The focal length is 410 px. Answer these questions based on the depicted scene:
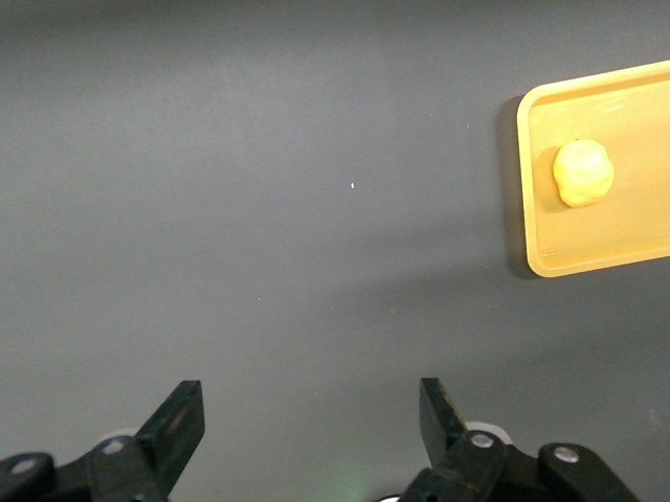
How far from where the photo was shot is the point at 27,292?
0.60m

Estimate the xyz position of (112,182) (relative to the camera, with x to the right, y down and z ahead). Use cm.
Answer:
(-31.6, -10.3, 56.5)

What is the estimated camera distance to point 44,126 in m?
0.55

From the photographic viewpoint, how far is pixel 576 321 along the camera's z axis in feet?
2.05

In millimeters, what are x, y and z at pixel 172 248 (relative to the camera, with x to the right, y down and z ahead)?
(-242, -10, 589)

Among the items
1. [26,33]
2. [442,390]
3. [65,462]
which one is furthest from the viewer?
[65,462]

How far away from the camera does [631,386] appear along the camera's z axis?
2.141 ft

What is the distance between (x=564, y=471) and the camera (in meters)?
0.09

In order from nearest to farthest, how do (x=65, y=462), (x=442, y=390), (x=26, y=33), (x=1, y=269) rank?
(x=442, y=390), (x=26, y=33), (x=1, y=269), (x=65, y=462)

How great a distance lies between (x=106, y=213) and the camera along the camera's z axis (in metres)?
0.57

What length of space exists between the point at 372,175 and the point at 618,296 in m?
0.42

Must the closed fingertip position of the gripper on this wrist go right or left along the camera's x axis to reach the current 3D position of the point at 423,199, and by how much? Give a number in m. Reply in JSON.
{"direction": "right", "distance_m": 0.131}

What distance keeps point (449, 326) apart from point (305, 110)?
38.2 cm

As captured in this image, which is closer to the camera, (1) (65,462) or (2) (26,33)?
(2) (26,33)

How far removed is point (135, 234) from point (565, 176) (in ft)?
1.96

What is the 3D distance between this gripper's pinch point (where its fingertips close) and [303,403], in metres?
0.52

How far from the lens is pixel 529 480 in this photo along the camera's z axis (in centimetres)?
9.9

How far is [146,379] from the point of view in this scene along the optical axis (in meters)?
0.64

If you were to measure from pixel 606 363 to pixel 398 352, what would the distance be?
0.34 m

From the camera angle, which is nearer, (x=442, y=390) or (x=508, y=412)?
(x=442, y=390)

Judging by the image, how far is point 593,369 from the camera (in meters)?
0.64

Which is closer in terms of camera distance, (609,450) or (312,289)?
(312,289)

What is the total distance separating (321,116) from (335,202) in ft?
0.39

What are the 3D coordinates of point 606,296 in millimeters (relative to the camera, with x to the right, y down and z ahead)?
(411, 63, 615)

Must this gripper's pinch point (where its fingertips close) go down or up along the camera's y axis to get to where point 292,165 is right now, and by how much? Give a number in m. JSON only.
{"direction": "up", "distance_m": 0.187}

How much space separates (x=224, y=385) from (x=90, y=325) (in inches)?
8.79

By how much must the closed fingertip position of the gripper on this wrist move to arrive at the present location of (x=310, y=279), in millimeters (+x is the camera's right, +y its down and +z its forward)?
(-31, -26, 438)
